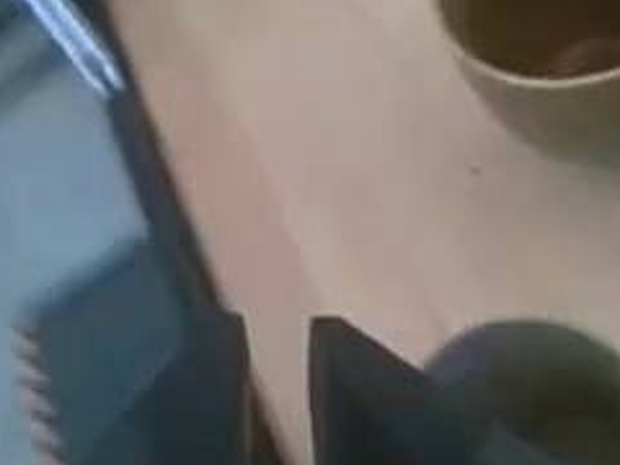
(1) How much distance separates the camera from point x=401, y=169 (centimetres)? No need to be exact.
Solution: ~44 cm.
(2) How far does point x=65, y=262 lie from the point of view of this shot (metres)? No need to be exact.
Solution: ~1.56 m.
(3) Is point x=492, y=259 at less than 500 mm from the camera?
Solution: Yes.
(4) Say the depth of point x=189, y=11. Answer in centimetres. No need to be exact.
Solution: ~53 cm.
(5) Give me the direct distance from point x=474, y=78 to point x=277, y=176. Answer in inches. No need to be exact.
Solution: ~7 in.
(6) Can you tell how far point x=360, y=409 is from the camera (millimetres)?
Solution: ~85 mm.
